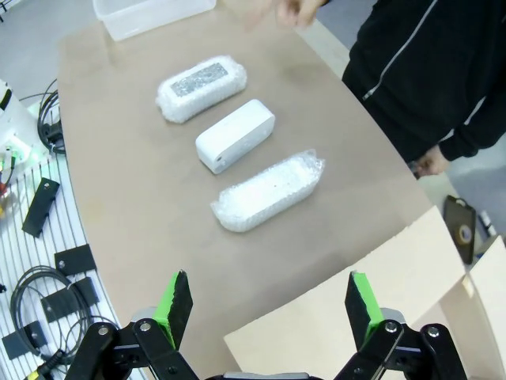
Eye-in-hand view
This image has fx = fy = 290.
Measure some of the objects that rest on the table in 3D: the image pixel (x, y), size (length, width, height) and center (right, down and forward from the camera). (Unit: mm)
- bubble-wrapped white package: [241, 207], [173, 59, 79], [26, 13, 437] mm
- white rectangular box: [224, 142], [134, 54, 71], [-30, -81, 476] mm
- bubble-wrapped white package: [182, 96], [174, 83, 52], [-99, -192, 527] mm

